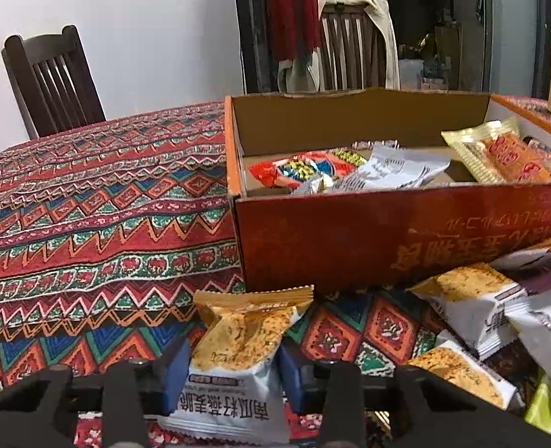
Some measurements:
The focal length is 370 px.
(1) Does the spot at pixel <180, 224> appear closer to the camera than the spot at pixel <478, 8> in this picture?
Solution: yes
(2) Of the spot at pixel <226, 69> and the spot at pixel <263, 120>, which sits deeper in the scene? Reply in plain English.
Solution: Probably the spot at pixel <226, 69>.
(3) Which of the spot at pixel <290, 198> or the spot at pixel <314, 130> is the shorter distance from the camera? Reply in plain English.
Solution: The spot at pixel <290, 198> is closest.
